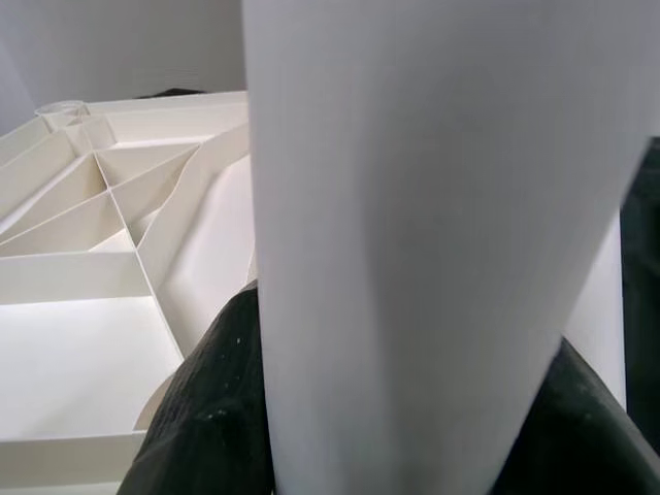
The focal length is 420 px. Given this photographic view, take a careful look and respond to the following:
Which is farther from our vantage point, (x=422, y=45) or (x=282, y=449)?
(x=282, y=449)

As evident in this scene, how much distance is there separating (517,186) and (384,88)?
0.057ft

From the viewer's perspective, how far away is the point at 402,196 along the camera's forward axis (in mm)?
45

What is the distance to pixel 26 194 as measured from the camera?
0.337 meters

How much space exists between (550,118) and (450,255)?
17mm

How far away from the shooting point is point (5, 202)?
315 mm

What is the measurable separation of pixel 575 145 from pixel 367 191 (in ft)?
0.072

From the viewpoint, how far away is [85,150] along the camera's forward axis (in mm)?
394

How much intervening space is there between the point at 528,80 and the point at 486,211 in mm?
13

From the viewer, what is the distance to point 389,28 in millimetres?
39

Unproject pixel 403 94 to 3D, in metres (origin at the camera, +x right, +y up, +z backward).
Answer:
(0.007, 0.015, -0.041)

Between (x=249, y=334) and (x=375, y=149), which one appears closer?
(x=375, y=149)

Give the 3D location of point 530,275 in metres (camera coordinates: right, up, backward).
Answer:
(0.025, -0.004, -0.051)

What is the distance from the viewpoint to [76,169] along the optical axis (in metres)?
0.347

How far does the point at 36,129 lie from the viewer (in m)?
0.405

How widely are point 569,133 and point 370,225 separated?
0.074 feet

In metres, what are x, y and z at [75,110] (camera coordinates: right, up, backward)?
(-0.272, 0.141, -0.443)

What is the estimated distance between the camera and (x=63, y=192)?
321mm

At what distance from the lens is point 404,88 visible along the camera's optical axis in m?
0.041

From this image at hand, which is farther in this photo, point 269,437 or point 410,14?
point 269,437

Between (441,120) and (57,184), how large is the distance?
36.4 cm
